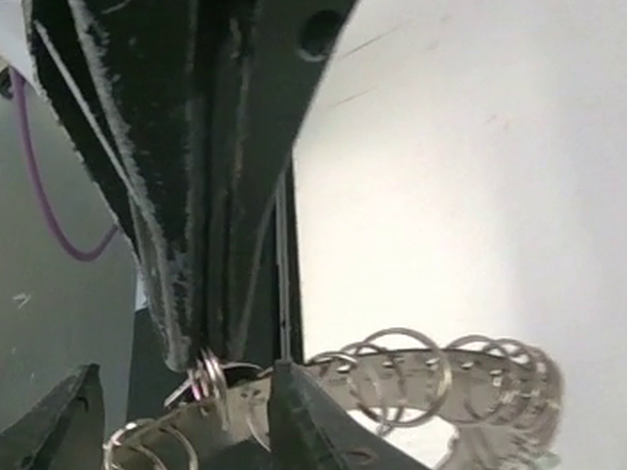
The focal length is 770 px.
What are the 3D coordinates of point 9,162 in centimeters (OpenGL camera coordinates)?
(-32.7, 7.8, -79.3)

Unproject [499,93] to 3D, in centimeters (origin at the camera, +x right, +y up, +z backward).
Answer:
(10.7, 8.3, -48.6)

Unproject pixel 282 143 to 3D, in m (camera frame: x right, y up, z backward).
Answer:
(-0.006, 0.016, -0.135)

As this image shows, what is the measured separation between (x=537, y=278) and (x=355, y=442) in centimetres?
33.6

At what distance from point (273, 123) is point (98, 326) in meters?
0.504

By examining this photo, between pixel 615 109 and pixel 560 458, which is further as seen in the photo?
pixel 615 109

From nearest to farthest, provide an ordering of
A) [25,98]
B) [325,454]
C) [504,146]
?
[325,454]
[504,146]
[25,98]

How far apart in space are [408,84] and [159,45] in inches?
16.90

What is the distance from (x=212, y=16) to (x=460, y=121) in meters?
0.391

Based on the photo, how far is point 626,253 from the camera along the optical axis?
40.2 centimetres

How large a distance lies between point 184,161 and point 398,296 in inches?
13.51

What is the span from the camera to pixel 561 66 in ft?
1.542

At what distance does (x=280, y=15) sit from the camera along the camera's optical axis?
0.385 feet

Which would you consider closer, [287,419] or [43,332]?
[287,419]

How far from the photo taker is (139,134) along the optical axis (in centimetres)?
12.3

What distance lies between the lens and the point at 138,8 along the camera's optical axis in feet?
0.350

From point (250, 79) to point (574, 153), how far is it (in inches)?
13.82

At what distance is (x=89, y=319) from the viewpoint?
60.8 centimetres

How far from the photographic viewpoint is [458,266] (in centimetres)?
44.9

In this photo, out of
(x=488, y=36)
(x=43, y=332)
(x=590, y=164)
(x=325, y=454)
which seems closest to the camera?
(x=325, y=454)

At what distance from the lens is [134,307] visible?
1.910 feet

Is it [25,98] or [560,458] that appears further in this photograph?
[25,98]

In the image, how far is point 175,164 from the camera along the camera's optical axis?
0.423ft
